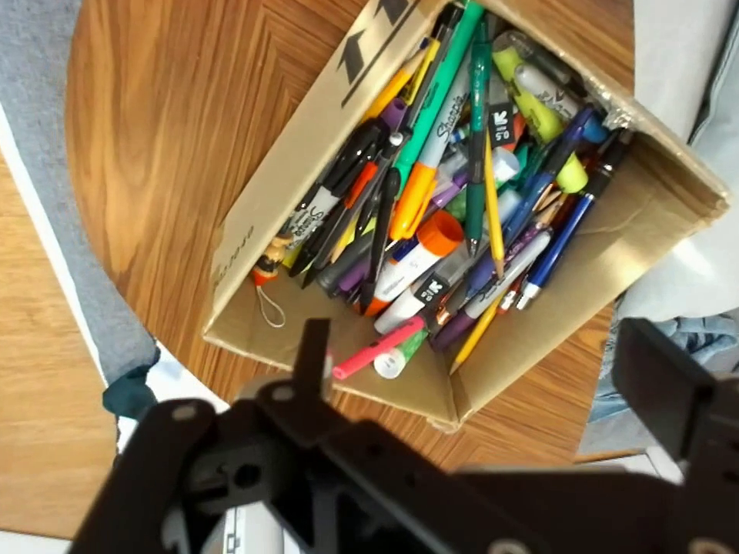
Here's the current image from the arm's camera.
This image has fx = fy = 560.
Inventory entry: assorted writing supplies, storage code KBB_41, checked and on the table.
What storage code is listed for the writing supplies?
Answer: The storage code is KBB_41.
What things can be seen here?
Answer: Pens, markers, pencils, a cardboard box, a small figurine on a loop, a wooden table, a black gripper
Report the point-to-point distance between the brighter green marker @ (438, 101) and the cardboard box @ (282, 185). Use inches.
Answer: 3.8
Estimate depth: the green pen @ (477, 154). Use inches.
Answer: 13.5
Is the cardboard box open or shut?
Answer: The box is open.
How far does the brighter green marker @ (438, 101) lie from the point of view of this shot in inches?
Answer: 12.2
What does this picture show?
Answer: A robot gripper is above a round wooden table that holds a cardboard container filled with assorted pens, markers and pencils.
